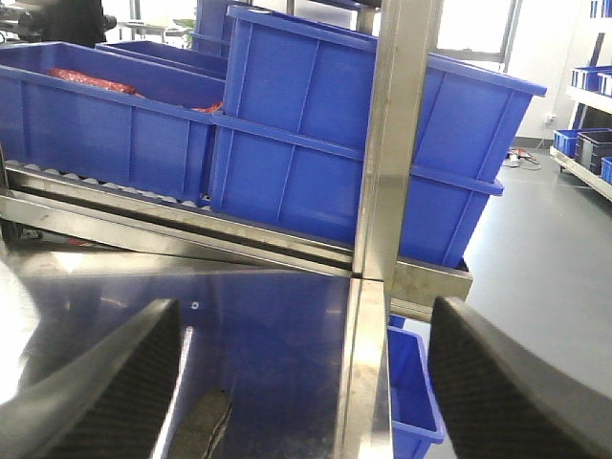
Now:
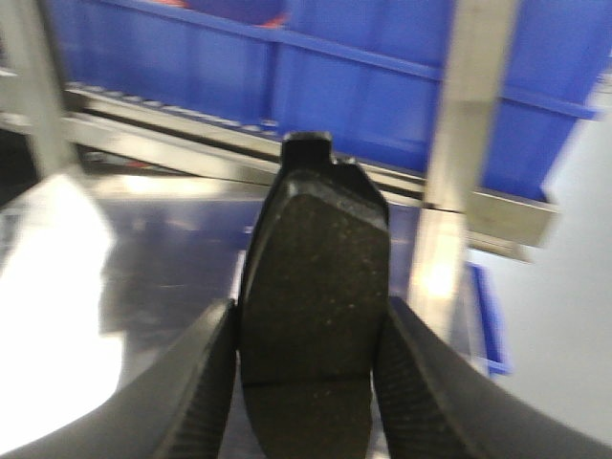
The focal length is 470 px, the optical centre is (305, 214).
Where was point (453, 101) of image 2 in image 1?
[374, 180]
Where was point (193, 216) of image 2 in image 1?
[125, 292]
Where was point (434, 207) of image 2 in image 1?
[360, 276]
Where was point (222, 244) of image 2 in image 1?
hidden
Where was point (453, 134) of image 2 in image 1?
[375, 209]
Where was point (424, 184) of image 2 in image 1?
[352, 255]
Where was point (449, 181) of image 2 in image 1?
[373, 251]
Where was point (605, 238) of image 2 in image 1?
[540, 305]
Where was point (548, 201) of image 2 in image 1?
[463, 269]
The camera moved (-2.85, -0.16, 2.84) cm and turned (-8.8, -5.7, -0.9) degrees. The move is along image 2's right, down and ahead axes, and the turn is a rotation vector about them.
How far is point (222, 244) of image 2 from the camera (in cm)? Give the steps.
Match in image 1: hidden, so can't triangulate
Depth by eye ~ 58.4 cm
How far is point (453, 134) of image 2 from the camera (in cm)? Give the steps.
Match in image 1: (375, 209)
Lens distortion: small
With the camera's turn undone = (375, 209) rotated by (8.8, 5.7, 0.9) degrees = (426, 137)
Disparity in x = 426 - 453 = -27 px
Pixels from centre = 426 - 305 = 121 px
Depth = (focal length * move right - pixels from centre * move ahead) / disparity = (470 * (-2.85) - 121 * 2.84) / (-27) = (-1339.5 - 343.64) / (-27) = -1683.14 / (-27) = 62.3 cm
